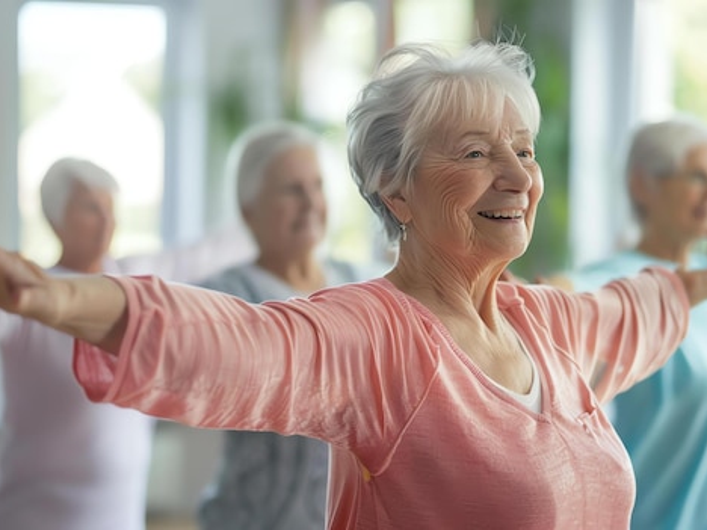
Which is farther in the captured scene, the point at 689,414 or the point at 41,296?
the point at 689,414

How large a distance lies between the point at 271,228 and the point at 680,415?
111 cm

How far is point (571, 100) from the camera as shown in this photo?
5.28 m

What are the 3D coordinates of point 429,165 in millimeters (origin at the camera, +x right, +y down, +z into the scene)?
(98, -128, 1691)

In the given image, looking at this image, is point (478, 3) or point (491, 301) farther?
point (478, 3)

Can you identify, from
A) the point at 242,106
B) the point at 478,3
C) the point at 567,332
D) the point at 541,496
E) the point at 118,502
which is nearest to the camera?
the point at 541,496

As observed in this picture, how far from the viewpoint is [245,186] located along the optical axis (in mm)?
3334

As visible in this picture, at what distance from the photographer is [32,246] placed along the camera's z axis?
259 inches

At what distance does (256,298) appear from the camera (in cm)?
306

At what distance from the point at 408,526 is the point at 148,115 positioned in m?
5.52

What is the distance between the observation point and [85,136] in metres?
6.71

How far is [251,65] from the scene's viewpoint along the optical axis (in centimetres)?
694

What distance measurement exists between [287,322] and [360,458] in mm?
222

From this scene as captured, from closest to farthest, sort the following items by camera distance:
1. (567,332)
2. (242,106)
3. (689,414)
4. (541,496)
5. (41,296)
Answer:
(41,296)
(541,496)
(567,332)
(689,414)
(242,106)

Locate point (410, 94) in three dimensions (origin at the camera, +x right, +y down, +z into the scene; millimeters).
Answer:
(72, -218, 1682)

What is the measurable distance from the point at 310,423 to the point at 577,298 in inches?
24.2

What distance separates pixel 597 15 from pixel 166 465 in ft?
9.60

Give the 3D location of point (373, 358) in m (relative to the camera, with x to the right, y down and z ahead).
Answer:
(0.02, 0.11, 1.57)

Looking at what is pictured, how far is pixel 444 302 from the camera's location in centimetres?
173

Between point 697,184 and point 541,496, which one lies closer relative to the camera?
point 541,496

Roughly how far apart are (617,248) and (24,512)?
2.05 metres

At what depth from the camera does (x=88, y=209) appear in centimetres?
305

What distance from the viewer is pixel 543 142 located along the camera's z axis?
521 centimetres
